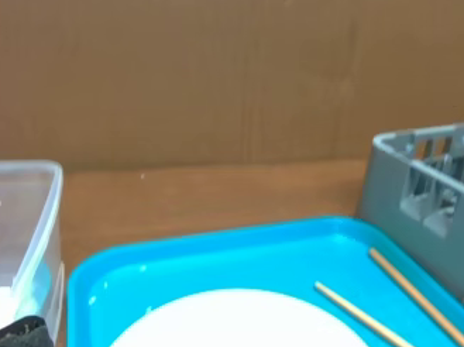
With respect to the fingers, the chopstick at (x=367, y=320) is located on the right.
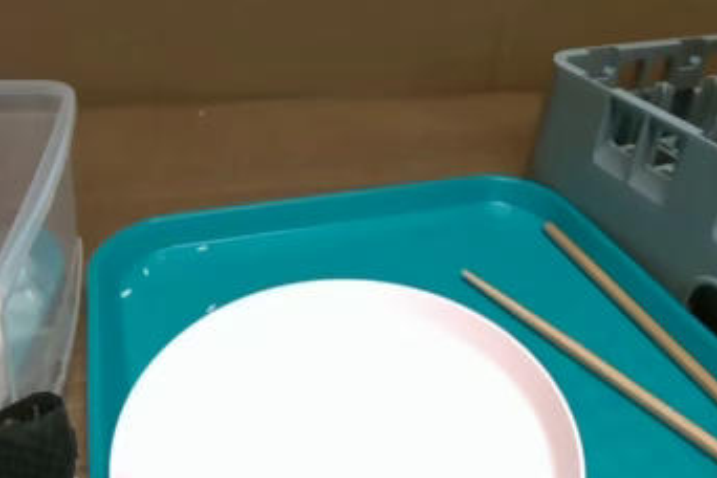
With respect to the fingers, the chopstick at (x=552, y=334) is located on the right.
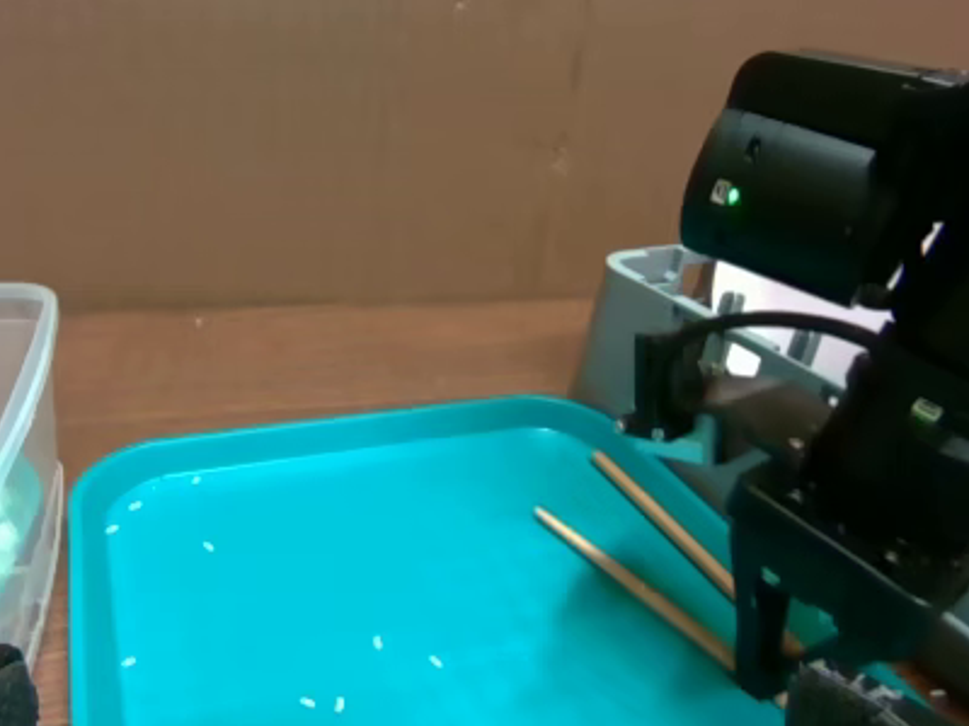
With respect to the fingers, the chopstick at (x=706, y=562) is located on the right.
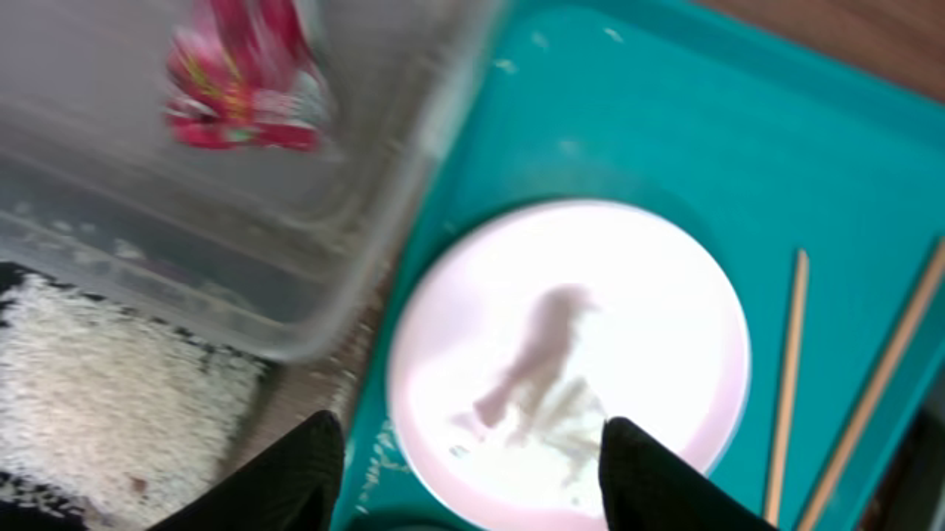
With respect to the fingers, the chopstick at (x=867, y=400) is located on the right.
